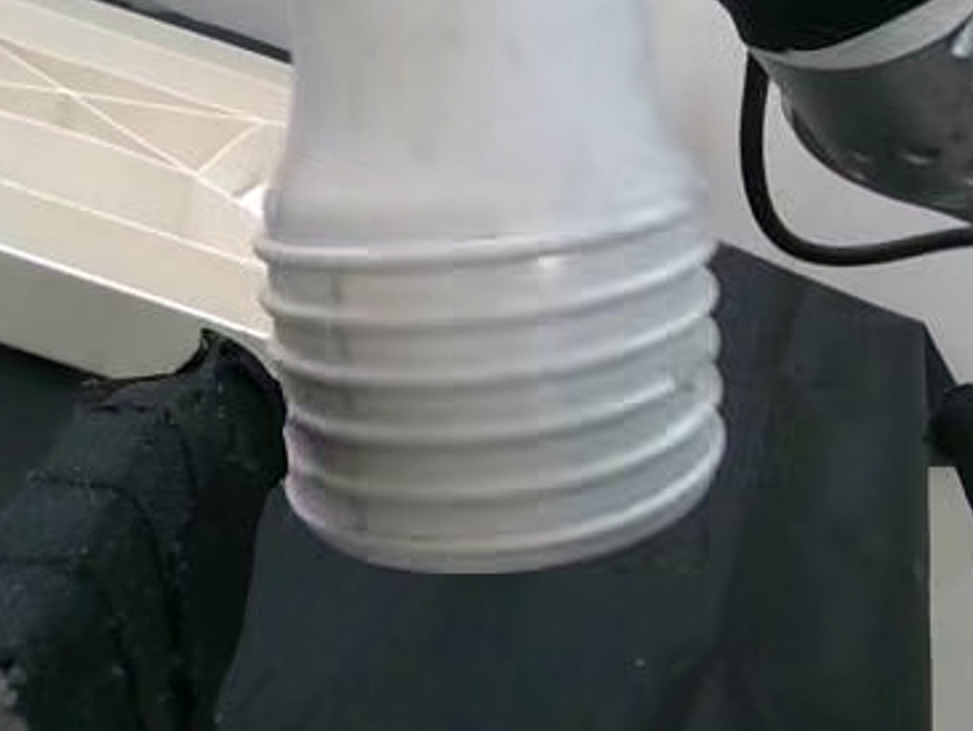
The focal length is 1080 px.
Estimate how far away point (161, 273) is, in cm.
36.9
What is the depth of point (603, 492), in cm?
9.5
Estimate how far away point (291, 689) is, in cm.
26.6
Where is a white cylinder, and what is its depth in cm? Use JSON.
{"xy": [489, 246], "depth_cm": 9.0}
